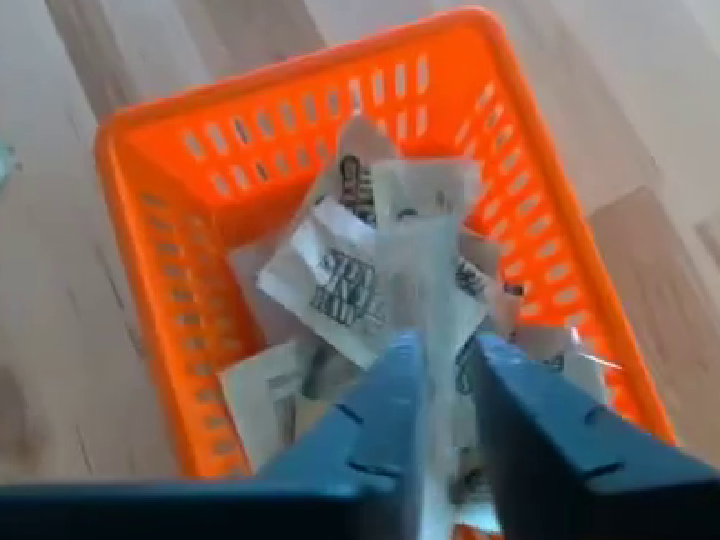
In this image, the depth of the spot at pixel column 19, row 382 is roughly 8.0 inches.
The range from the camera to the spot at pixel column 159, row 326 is 5.8 inches.
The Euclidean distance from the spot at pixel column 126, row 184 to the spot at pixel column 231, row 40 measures 3.7 inches.
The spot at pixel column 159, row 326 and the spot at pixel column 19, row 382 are 3.5 inches apart.
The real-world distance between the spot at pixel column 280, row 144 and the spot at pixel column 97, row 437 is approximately 4.4 inches.
